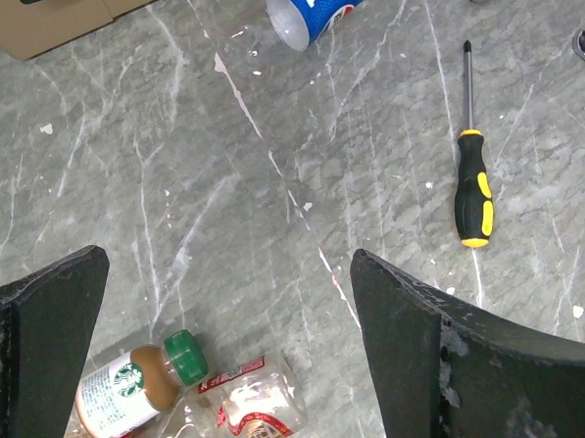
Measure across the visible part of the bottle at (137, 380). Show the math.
Actual span ≈ 4.9 cm
Edge pixels: (122, 355), (157, 412)
Span in the image = √((157 - 122)² + (412 - 355)²) = 67 px
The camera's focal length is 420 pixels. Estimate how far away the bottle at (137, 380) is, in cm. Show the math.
Distance = focal length × actual span / span in the image = 420 × 4.9 / 67 = 30.7 cm
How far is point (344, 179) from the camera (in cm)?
38.5
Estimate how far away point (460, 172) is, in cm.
37.1
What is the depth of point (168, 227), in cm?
38.2
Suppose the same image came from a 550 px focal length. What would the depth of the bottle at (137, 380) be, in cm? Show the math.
Distance = focal length × actual span / span in the image = 550 × 4.9 / 67 = 40.2 cm
